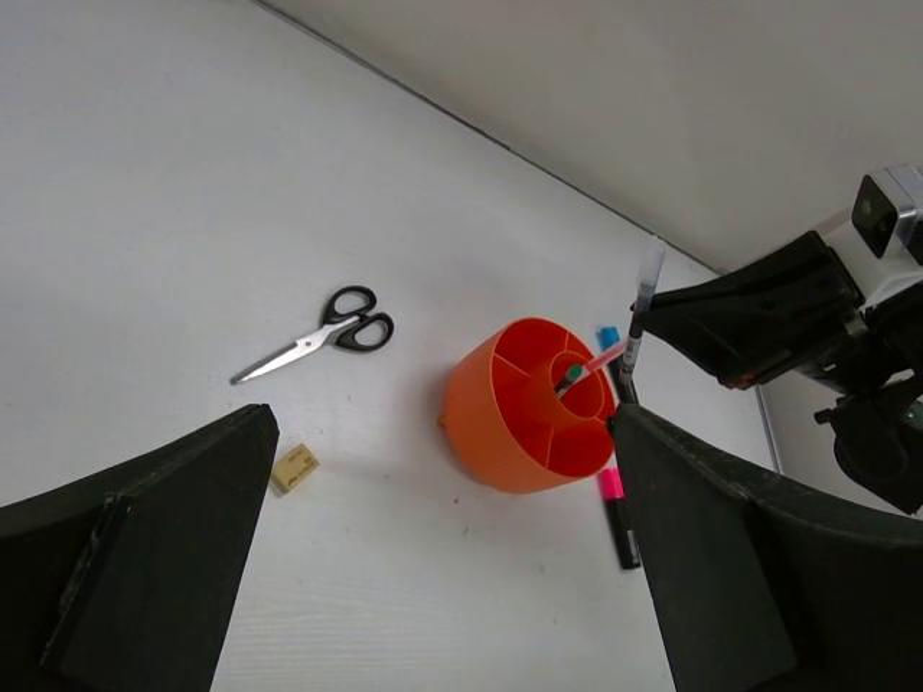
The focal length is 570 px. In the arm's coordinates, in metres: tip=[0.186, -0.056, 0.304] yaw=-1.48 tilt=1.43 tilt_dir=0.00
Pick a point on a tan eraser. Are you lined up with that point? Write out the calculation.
Tan eraser: pixel (299, 462)
Where the gripper would land if lowered vertically: (207, 567)
Offset right in the picture ≈ 0.047 m
Offset up in the picture ≈ 0.078 m
Picture right, in the arm's axes = (cos(yaw), sin(yaw)) = (cos(-1.48), sin(-1.48)) = (0.091, -0.996)
Picture up, in the arm's axes = (-sin(yaw), cos(yaw)) = (0.996, 0.091)
Move = offset right × picture right + offset up × picture up = 0.047 × (0.091, -0.996) + 0.078 × (0.996, 0.091) = (0.082, -0.040) m
New position = tip + move = (0.186, -0.056) + (0.082, -0.040) = (0.268, -0.096) m
Distance to move = √(0.082² + (-0.040)²) = 0.091 m
Lined up (within 0.02 m)? 0.091 ≥ 0.02, so no
